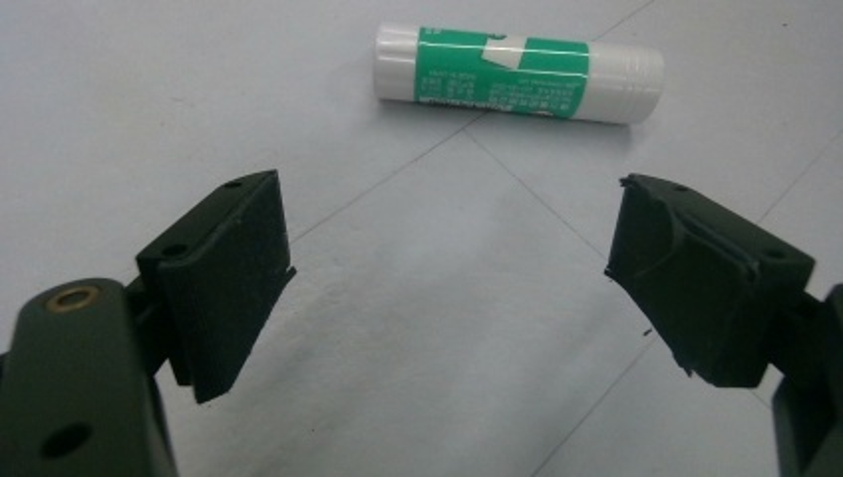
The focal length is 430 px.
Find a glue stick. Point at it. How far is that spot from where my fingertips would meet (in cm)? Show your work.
Where the fingertips would meet: at (440, 220), depth ≈ 10.8 cm
Glue stick: at (569, 80), depth ≈ 14.0 cm
Forward = object depth − fingertip depth = 14.0 − 10.8 = 3.2 cm
Right of the fingertips ≈ 4.3 cm
Down from the fingertips ≈ -4.7 cm
Total distance = √(forward² + right² + down²) = √(3.2² + 4.3² + (-4.7)²) = 7.1 cm
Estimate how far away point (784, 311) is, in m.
0.065
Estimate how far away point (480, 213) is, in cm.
14.1
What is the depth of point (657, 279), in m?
0.084
